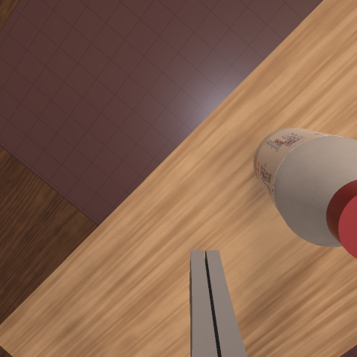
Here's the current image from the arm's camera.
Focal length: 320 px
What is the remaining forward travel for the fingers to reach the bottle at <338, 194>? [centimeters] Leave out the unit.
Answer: 1.9
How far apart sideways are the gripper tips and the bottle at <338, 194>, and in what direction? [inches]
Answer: 2.1 right
